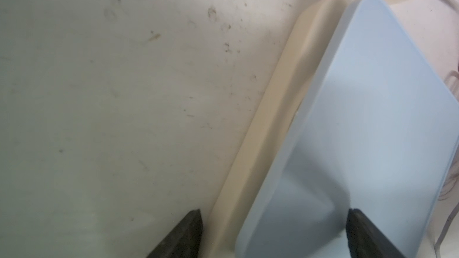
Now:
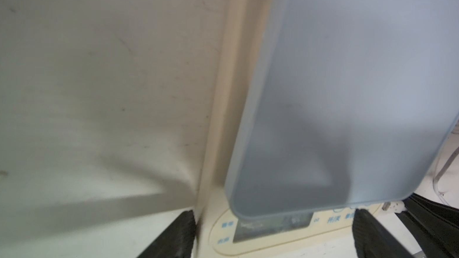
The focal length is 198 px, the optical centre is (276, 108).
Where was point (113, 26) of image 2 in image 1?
[139, 154]
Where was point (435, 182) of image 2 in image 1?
[436, 249]
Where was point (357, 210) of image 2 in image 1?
on the gripper
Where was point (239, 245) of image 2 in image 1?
out of view
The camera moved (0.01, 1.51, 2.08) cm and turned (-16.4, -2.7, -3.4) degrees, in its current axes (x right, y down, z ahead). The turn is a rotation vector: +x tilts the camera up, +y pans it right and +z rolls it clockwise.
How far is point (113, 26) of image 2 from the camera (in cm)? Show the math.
Match in image 1: (139, 154)
Lens distortion: small, but non-square pixels can throw off triangulation
Depth by eye ~ 6.3 cm
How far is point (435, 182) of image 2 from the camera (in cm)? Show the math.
Match in image 1: (436, 249)
Lens distortion: small, but non-square pixels can throw off triangulation
Depth by eye ~ 23.1 cm
